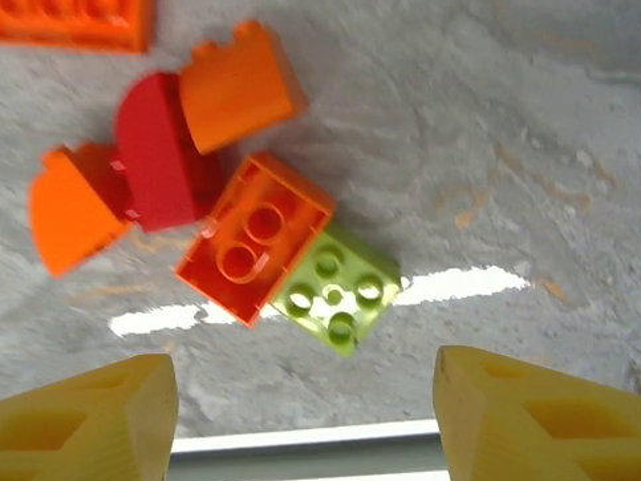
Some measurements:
### In a mirror-image copy of this photo, is the lime green brick at column 345, row 283 to the right or left of the red lego at column 174, row 184?
left

### Suppose the wrist-camera picture is spun 180 degrees. Of the lime green brick at column 345, row 283 or the red lego at column 174, row 184, which ends up closer to the image's top?
the lime green brick

### Putting the lime green brick at column 345, row 283 into the spot the red lego at column 174, row 184 currently occupies means moving it which way in the image, right or left?
left

